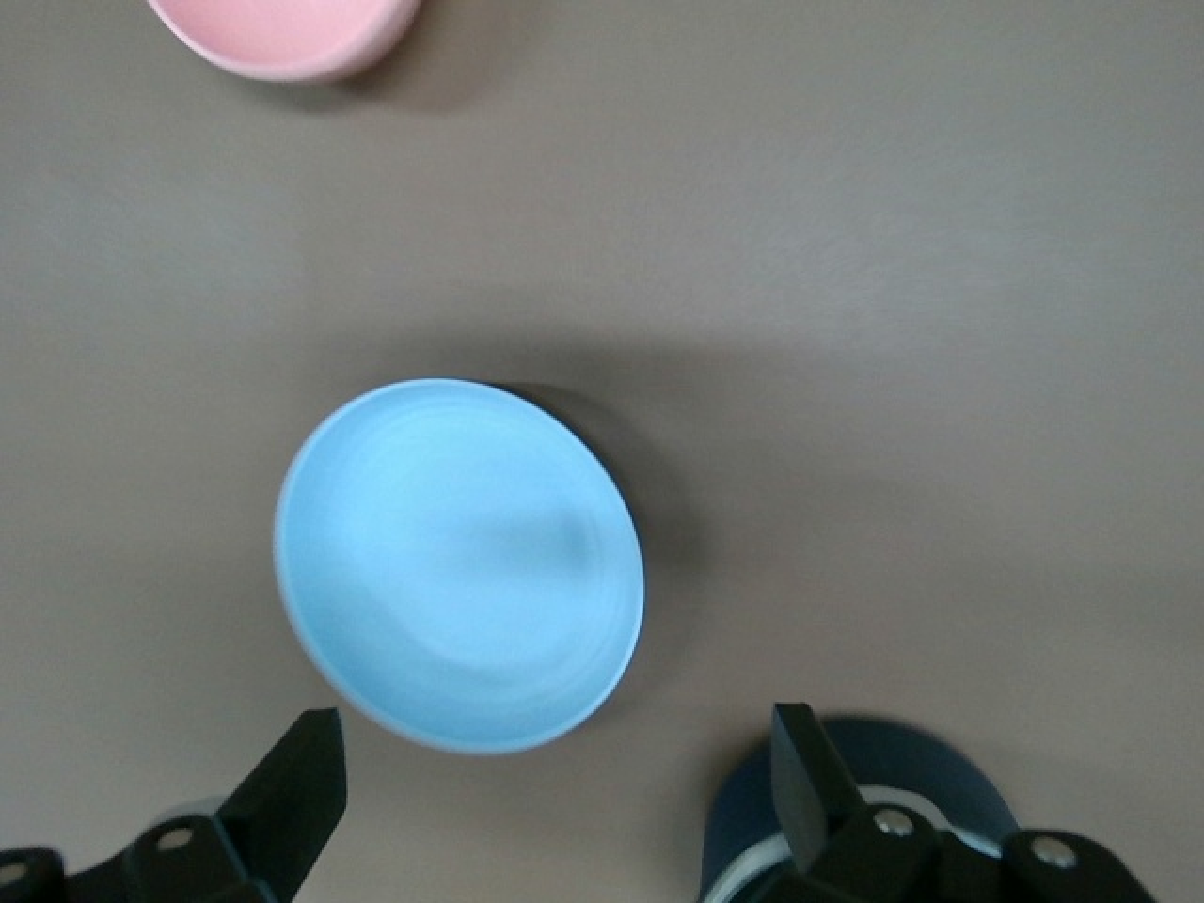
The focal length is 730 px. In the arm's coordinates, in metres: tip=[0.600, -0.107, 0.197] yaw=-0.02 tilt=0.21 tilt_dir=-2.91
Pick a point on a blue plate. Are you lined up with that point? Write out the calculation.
Blue plate: pixel (461, 572)
Going straight down, the gripper lands at: (666, 505)
Gap right in the picture ≈ -0.109 m
Gap up in the picture ≈ -0.040 m
Picture right, in the arm's axes = (cos(yaw), sin(yaw)) = (cos(-0.02), sin(-0.02)) = (1.000, -0.020)
Picture up, in the arm's axes = (-sin(yaw), cos(yaw)) = (0.020, 1.000)
Move = gap right × picture right + gap up × picture up = -0.109 × (1.000, -0.020) + (-0.040) × (0.020, 1.000) = (-0.110, -0.038) m
New position = tip + move = (0.600, -0.107) + (-0.110, -0.038) = (0.490, -0.145) m
Distance to move = √((-0.110)² + (-0.038)²) = 0.116 m
Lined up (within 0.02 m)? 0.116 ≥ 0.02, so no
